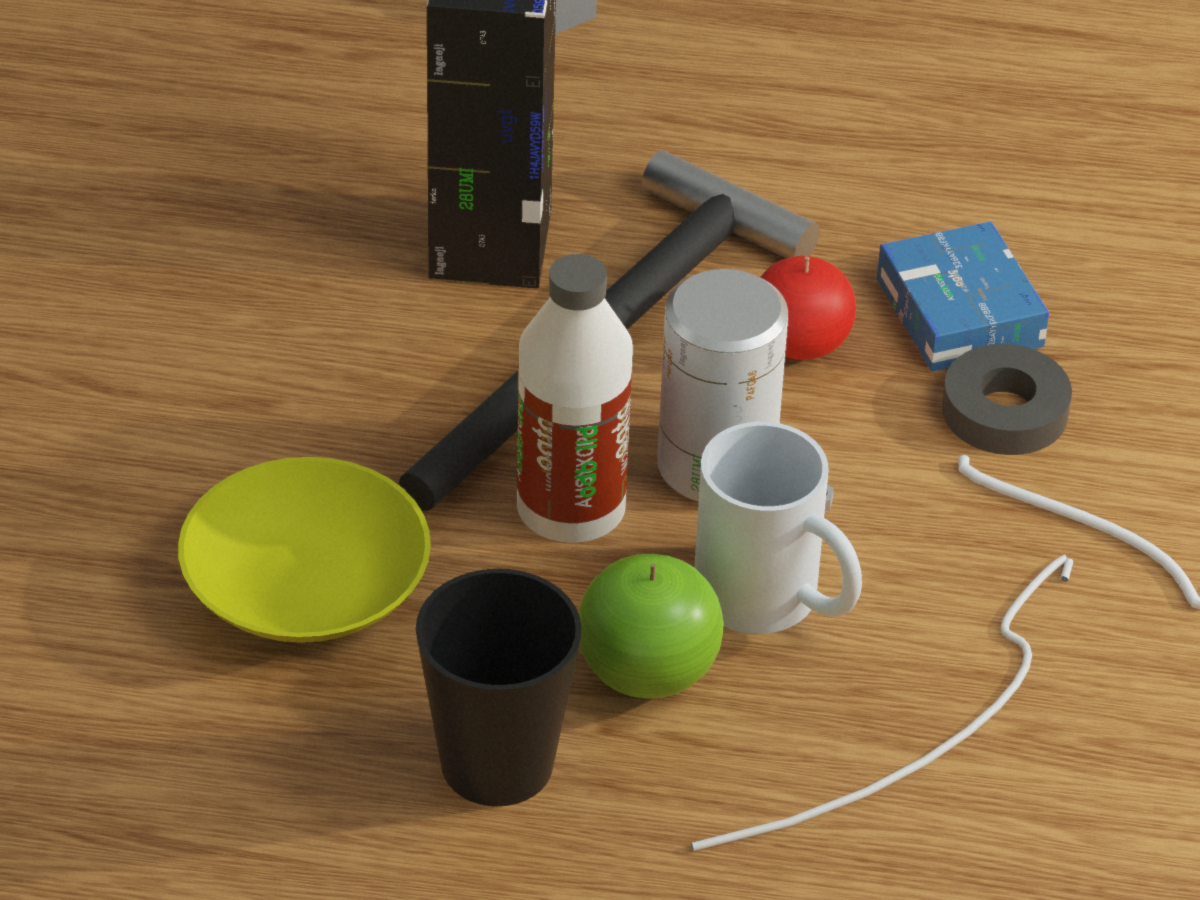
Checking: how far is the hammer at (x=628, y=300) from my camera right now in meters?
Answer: 2.17
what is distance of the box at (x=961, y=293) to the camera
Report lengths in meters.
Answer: 2.17
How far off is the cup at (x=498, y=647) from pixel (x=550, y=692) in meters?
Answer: 0.08
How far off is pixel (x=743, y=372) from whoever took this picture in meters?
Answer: 2.01
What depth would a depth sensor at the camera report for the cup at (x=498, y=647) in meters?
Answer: 1.93
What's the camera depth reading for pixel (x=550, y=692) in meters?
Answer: 1.86
